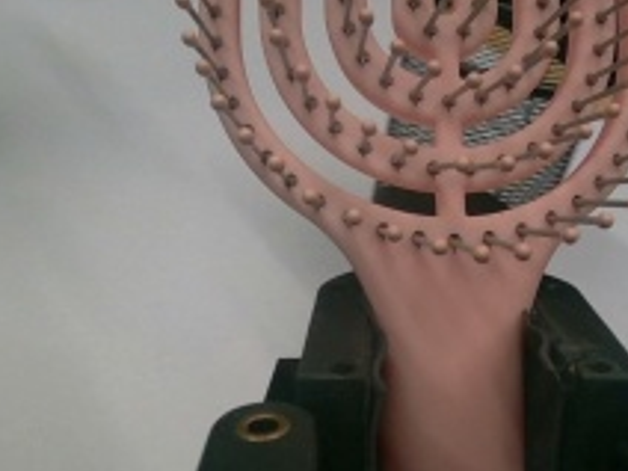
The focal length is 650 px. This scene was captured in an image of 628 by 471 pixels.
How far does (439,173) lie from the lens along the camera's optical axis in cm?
8.4

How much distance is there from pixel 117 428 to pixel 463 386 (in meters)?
0.153

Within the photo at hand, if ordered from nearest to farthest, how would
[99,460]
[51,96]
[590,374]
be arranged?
[590,374], [99,460], [51,96]

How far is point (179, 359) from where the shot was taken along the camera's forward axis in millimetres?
232

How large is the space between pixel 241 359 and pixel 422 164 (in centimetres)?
16.6

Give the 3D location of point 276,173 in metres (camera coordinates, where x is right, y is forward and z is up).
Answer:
(-0.005, 0.086, 0.008)

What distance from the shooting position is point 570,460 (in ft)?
0.231

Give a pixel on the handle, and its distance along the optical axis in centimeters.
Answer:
[451,416], 8.5 centimeters

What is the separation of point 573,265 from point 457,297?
24.7cm

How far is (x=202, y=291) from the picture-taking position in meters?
0.262

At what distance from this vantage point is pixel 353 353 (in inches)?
3.10

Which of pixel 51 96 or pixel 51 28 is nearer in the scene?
pixel 51 96

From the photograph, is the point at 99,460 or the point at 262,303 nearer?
the point at 99,460

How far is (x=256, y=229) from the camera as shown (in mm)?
297

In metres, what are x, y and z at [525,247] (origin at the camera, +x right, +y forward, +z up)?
(0.028, 0.083, -0.002)

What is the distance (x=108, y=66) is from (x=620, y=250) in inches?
12.23

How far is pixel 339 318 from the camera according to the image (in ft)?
0.293

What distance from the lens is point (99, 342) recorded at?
235 millimetres
